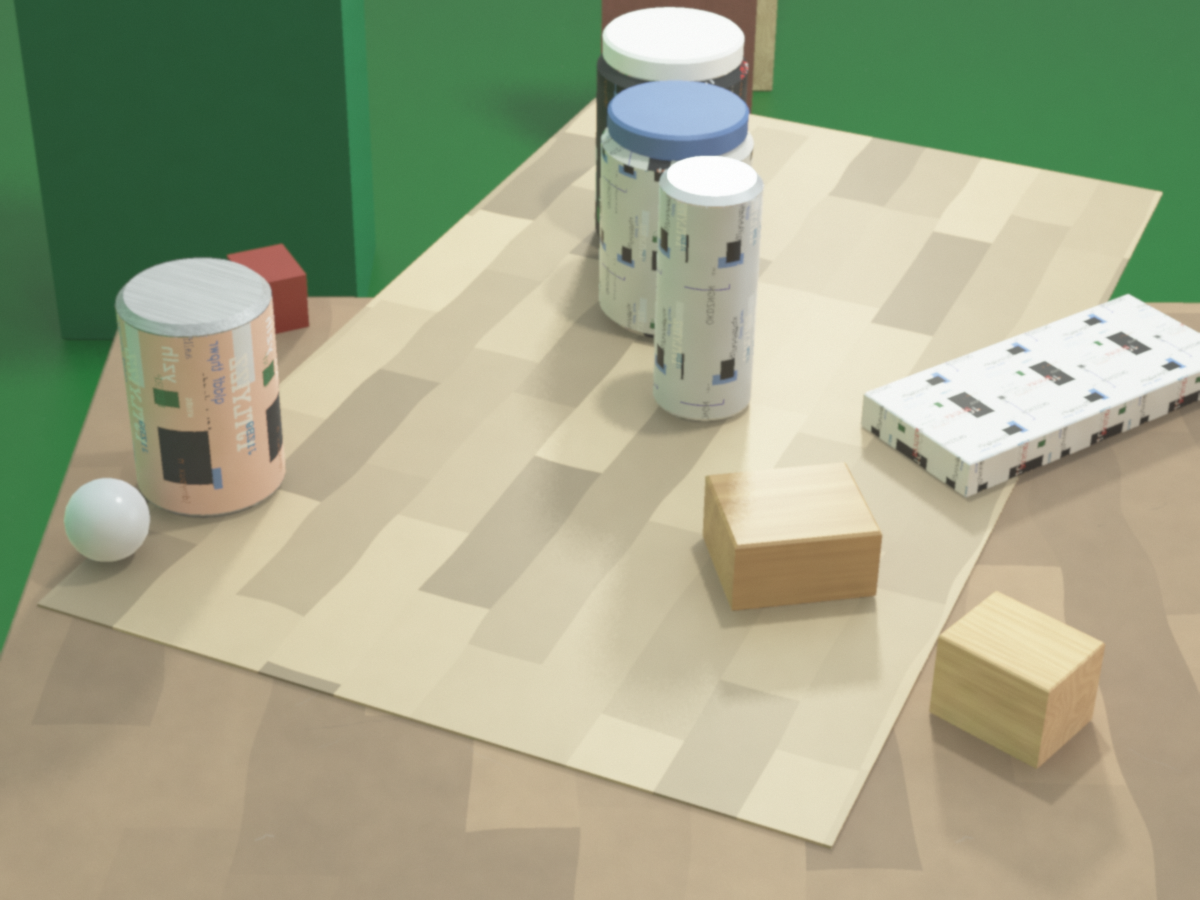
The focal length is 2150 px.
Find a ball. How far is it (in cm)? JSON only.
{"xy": [106, 520], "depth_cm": 101.0}
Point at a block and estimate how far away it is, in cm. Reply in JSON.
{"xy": [1016, 678], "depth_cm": 90.6}
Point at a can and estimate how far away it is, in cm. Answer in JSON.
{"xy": [706, 288], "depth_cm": 109.9}
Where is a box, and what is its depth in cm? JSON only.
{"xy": [1039, 394], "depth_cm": 113.5}
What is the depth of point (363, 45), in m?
2.86
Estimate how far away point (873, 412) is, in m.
1.13
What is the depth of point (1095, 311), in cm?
121.2
